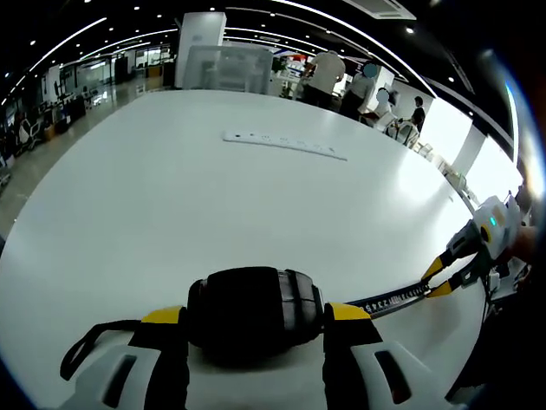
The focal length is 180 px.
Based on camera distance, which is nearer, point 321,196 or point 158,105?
point 321,196

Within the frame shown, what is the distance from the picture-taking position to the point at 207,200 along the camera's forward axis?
21.2cm

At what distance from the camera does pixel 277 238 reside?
0.195 meters

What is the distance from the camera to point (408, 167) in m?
0.532

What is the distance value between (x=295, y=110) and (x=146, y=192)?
1.820ft

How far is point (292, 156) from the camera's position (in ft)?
1.082

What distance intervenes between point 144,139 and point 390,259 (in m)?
0.472

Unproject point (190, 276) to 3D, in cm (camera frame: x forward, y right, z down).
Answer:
(14.4, -7.4, 6.4)

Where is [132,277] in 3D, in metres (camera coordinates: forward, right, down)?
(0.125, -0.131, 0.066)

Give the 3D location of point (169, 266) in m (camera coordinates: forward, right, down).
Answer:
(0.145, -0.096, 0.056)

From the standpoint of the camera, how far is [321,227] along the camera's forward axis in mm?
220

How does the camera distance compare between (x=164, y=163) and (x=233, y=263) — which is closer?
(x=233, y=263)

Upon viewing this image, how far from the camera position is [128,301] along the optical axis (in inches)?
4.27

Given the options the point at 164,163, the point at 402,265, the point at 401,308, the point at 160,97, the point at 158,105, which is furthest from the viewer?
the point at 160,97

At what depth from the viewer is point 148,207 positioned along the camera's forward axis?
0.603 ft

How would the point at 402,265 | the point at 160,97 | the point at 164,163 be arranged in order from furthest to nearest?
the point at 160,97 > the point at 164,163 > the point at 402,265

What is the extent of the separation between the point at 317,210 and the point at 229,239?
0.123 m

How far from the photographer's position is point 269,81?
0.805 meters

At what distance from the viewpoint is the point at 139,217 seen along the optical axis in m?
0.172

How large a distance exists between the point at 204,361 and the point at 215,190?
192 mm

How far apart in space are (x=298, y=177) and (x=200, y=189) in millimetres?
148

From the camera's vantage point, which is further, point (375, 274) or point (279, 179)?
point (279, 179)

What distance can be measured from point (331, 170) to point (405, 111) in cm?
449.6
